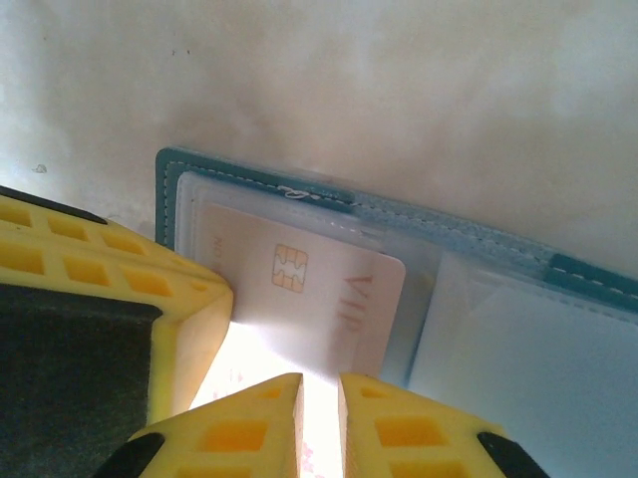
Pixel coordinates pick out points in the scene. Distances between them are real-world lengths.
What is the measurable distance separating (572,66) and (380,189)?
0.043 metres

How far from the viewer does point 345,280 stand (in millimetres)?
92

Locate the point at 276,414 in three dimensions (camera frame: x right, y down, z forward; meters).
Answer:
(-0.008, 0.031, 0.070)

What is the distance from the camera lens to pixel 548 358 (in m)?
0.081

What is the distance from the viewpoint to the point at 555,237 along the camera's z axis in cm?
7.9

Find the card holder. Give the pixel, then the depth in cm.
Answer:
[165,194], 11.2 cm

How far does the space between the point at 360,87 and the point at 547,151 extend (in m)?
0.040

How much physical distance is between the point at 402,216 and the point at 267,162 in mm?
37

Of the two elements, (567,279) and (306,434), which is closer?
(567,279)

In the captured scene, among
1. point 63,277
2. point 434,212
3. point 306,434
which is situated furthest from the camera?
point 306,434

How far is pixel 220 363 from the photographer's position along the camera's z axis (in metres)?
0.117

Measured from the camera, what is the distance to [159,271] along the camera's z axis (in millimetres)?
86

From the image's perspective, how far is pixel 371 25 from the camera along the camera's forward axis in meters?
0.081

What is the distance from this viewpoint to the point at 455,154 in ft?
0.269

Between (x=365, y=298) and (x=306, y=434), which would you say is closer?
(x=365, y=298)

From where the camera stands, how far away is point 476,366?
0.281 feet

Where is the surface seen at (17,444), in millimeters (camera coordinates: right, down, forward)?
(-45, 30, 58)
